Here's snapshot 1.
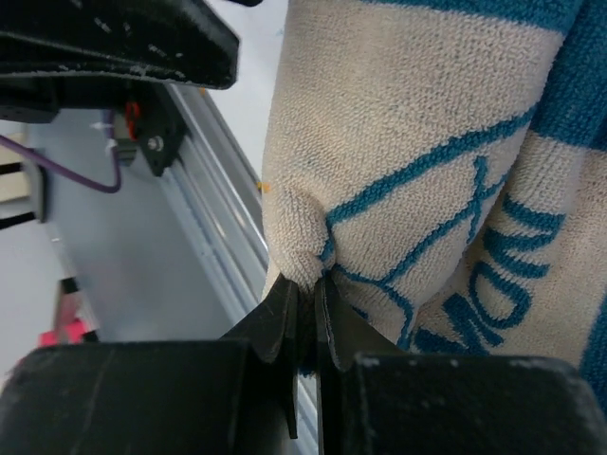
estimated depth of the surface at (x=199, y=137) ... 297 millimeters
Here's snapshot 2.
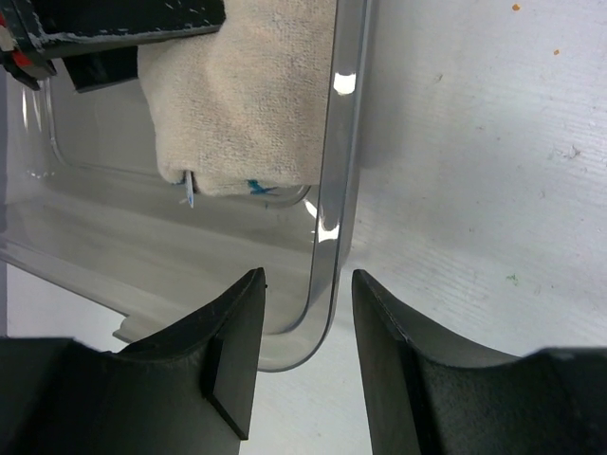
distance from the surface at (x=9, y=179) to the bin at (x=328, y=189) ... 446 millimeters
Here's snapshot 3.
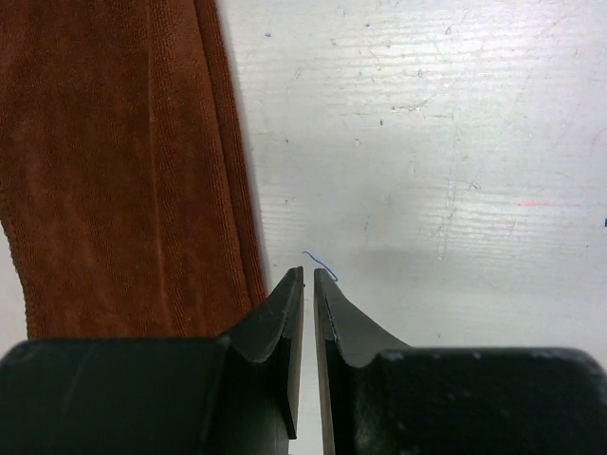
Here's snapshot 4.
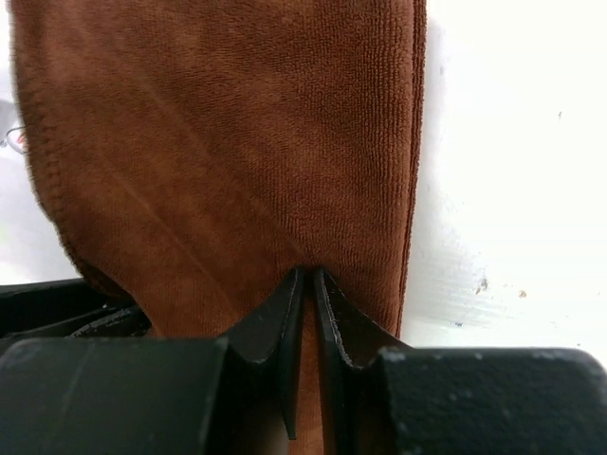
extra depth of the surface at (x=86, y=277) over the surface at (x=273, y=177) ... 32 millimeters
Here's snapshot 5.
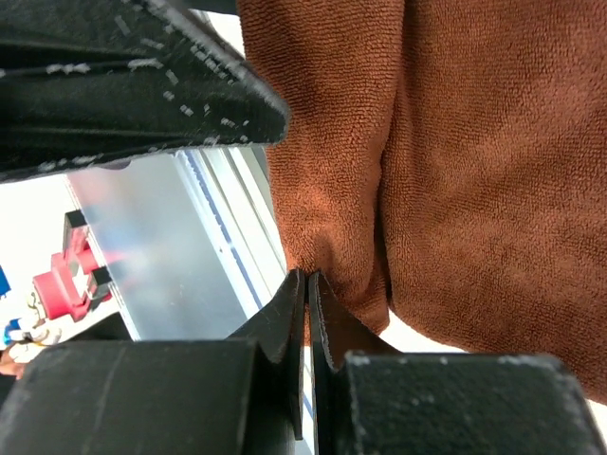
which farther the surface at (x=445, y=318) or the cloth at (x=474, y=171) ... The surface at (x=445, y=318)
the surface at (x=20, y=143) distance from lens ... 83 millimeters
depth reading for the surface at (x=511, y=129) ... 110 millimeters
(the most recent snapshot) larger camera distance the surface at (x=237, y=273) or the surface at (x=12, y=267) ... The surface at (x=12, y=267)
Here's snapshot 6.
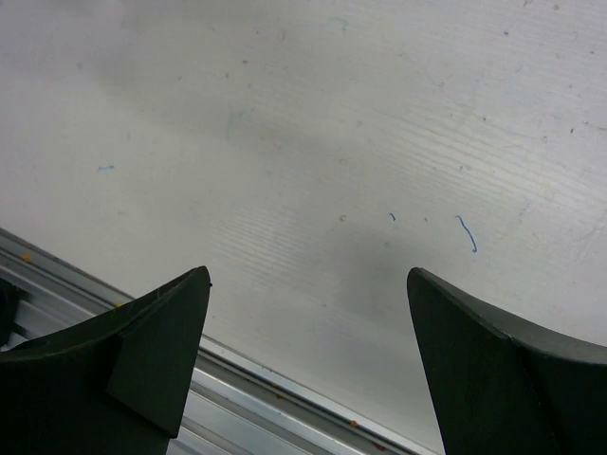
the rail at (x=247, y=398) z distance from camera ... 260 millimeters
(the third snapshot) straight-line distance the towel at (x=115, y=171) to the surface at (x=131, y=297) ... 70 millimeters
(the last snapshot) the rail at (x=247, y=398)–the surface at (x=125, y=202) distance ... 169 millimeters
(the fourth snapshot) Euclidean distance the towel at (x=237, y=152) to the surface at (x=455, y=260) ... 91 millimeters
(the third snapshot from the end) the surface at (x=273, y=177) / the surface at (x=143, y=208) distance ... 59 millimeters
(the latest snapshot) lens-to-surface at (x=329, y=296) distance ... 243 millimeters
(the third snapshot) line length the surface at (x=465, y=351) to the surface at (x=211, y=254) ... 172 millimeters
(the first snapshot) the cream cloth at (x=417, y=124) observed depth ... 97 millimeters
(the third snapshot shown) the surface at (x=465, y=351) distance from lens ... 34 millimeters
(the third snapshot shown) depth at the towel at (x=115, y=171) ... 189 millimeters
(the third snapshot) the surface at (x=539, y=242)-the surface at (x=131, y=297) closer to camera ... The surface at (x=539, y=242)
